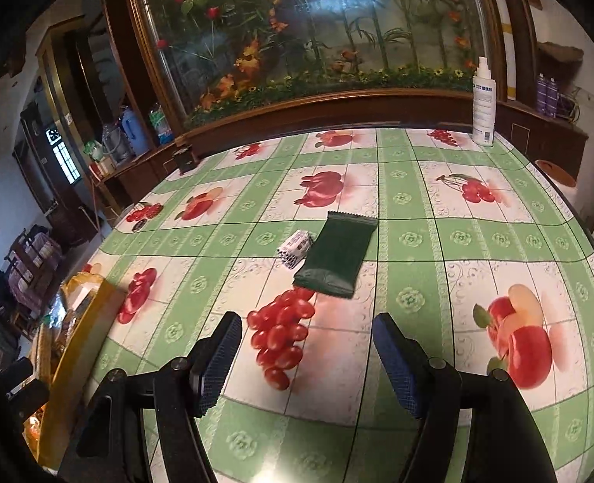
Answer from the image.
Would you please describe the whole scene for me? A table covered with a green and white fruit-print cloth holds a dark green packet, a small wrapped item and a white bottle. Behind it is a wood-framed panel showing plants and flowers, and a yellow box of packets sits at the left. Black gripper fingers reach in from the bottom of the view.
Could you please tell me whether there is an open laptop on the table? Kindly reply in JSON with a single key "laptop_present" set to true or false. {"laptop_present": false}
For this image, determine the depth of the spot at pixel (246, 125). 1136 mm, roughly.
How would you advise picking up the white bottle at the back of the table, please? Grip it gently around the body and keep it upright, without pressing on its top.
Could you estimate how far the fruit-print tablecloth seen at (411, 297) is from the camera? Approximately 165 mm.
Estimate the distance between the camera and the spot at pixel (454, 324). 137 mm from the camera.
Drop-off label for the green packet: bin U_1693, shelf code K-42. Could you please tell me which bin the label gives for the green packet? The label gives bin U_1693 for the green packet.
